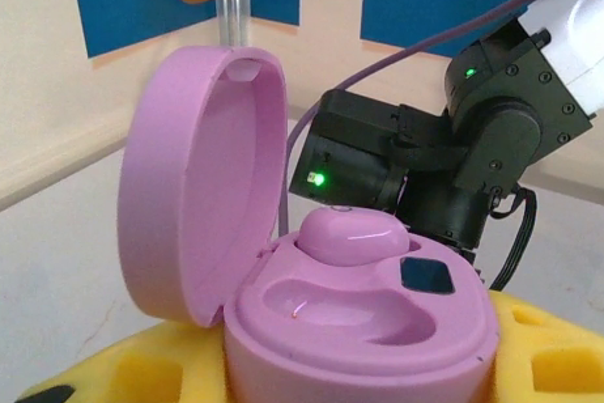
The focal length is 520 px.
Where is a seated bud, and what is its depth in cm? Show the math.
Pixel: (351, 234)
Endpoints: (300, 235), (408, 239)
Span in pixels = √((408 - 300)² + (239 - 235)²) = 108 px
True span ≈ 1.9 cm
Depth = focal length · true span / span in pixels = 520 · 1.9 / 108 = 9.1 cm
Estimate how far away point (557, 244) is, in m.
0.573
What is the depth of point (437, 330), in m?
0.069
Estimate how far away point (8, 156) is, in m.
0.589
